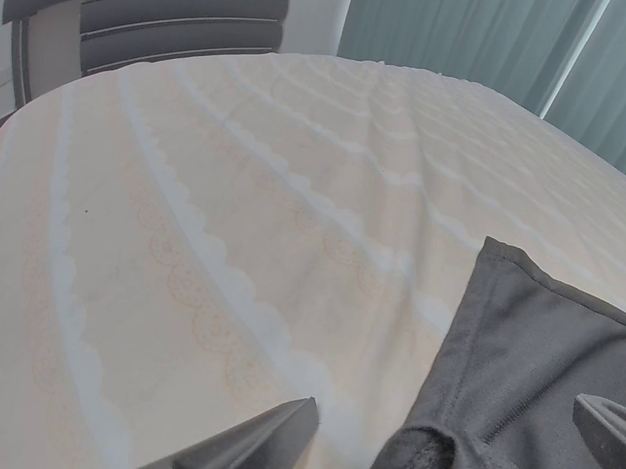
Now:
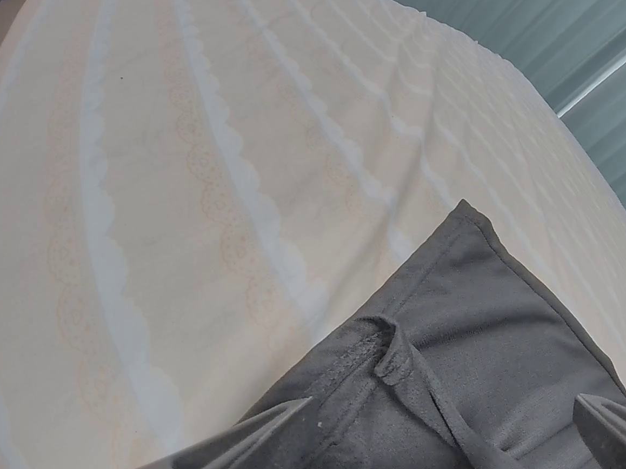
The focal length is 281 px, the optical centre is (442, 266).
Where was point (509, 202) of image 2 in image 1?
[532, 221]
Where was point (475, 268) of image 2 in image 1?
[525, 310]
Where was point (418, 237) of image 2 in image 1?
[451, 296]
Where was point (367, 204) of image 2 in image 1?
[383, 278]
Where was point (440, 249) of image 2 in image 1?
[480, 303]
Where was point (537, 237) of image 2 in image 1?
[573, 248]
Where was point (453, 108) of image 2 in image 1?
[442, 142]
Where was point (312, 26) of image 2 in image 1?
[275, 104]
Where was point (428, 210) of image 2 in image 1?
[452, 261]
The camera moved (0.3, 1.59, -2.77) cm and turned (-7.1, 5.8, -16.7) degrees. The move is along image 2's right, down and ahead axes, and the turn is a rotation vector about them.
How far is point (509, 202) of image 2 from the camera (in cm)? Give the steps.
Match in image 1: (532, 221)
Lens distortion: small
With the camera's turn undone = (532, 221) rotated by (7.1, -5.8, 16.7) degrees = (517, 211)
Shift in y = 211 − 202 = 9 px, too small to triangulate
Depth ≈ 31.0 cm
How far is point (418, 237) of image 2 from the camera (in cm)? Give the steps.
Match in image 1: (451, 296)
Lens distortion: small
With the camera's turn undone = (451, 296) rotated by (7.1, -5.8, 16.7) degrees = (419, 259)
Shift in y = 259 − 237 = 22 px
Pixels from centre = 259 − 266 = -7 px
Depth = (focal length × move down − pixels from centre × move ahead) / shift = (281 × 1.59 − (-7) × (-2.77)) / 22 = (446.79 − 19.39) / 22 = 427.4 / 22 = 19.4 cm
